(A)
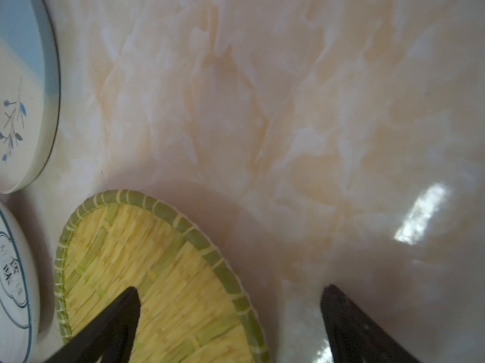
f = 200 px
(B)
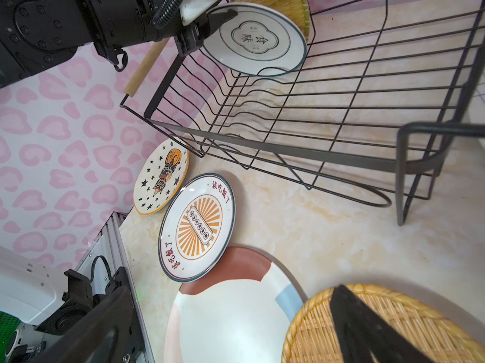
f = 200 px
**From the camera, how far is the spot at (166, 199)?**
I'd say 47.4 cm.

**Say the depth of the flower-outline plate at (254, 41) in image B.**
Roughly 36.7 cm from the viewpoint.

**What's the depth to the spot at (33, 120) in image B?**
Close to 44.6 cm.

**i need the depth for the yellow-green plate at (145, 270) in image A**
Close to 13.1 cm.

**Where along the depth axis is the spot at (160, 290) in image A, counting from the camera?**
Somewhere near 12.8 cm.

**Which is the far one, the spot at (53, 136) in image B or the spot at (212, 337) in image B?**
The spot at (53, 136) in image B sits farther back.

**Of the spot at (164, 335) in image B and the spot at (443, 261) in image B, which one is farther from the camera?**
It would be the spot at (164, 335) in image B.

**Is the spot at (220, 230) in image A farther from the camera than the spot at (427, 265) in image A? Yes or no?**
Yes.

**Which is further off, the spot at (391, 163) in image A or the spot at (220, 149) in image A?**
The spot at (220, 149) in image A is farther.

